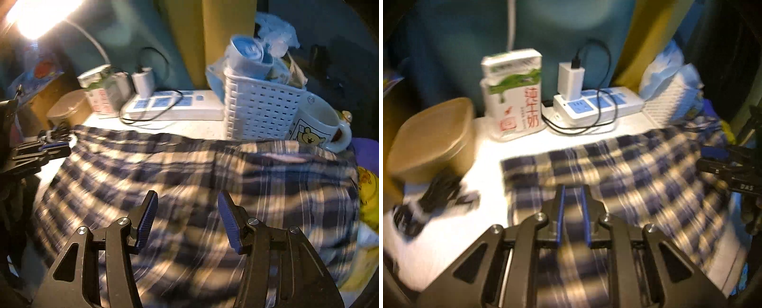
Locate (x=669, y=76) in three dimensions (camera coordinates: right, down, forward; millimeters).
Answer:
(182, -145, 194)

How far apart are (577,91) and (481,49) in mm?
169

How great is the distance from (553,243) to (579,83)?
0.222m

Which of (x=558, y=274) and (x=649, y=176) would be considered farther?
(x=649, y=176)

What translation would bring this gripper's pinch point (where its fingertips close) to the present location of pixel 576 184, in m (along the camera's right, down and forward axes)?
(0.007, -0.001, 0.038)

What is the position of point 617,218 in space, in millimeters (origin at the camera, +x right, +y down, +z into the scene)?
(27, 36, 75)

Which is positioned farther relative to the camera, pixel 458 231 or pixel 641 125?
pixel 641 125

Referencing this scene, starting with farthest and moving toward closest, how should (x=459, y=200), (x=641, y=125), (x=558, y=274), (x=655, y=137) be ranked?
(x=641, y=125)
(x=655, y=137)
(x=459, y=200)
(x=558, y=274)

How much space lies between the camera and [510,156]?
0.610ft

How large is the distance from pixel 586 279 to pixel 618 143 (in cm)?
17.7

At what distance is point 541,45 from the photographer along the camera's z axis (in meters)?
0.160

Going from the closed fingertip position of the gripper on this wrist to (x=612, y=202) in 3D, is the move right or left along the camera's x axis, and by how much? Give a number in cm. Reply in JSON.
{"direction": "right", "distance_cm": 4.8}

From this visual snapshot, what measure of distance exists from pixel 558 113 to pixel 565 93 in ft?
0.120

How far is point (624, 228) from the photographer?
66 millimetres

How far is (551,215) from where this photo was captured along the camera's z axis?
0.082m

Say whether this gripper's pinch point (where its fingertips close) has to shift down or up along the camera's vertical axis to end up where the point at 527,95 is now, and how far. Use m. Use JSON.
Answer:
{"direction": "up", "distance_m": 0.107}

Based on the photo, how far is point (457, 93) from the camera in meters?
0.173

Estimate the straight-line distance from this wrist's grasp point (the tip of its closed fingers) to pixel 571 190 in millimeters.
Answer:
33

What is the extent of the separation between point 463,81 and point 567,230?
10.06 inches

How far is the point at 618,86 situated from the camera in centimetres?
29.6

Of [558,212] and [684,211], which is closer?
[558,212]

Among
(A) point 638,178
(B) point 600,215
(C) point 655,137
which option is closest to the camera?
(B) point 600,215

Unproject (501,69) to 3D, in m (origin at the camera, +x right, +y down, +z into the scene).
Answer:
(-0.074, -0.090, 0.121)

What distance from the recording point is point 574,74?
200 mm

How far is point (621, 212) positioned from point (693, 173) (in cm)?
16.3

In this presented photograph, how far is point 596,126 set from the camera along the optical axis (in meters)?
0.225

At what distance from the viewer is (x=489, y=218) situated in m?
0.135
